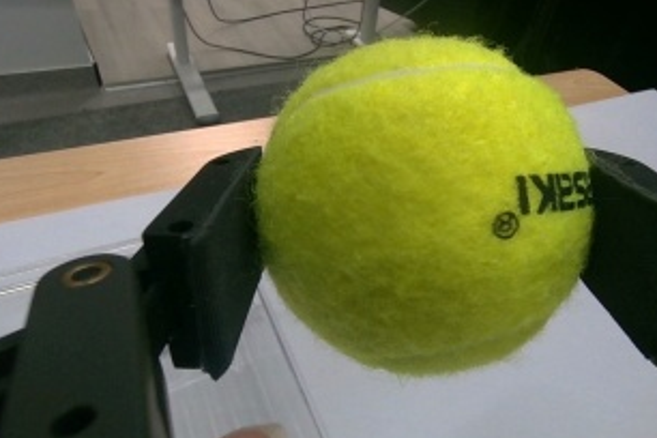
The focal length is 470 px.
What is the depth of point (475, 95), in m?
0.081
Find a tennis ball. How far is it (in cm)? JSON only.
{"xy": [424, 213], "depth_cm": 7.8}
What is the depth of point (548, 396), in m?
0.274
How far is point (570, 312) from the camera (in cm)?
32.3
